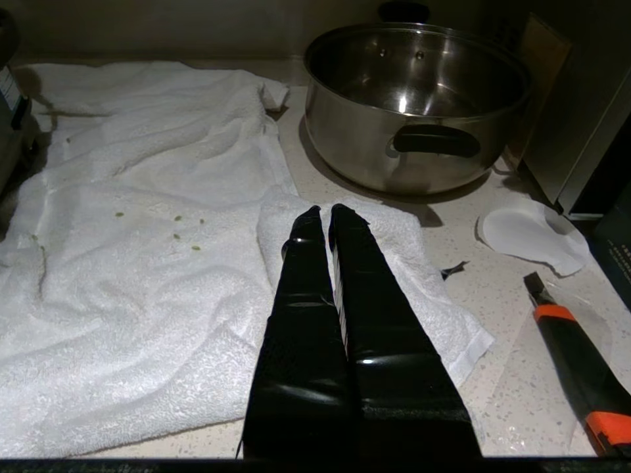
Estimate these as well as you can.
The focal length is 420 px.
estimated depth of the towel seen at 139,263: 38.3 cm
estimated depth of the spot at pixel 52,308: 34.3 cm
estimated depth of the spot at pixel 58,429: 27.4 cm
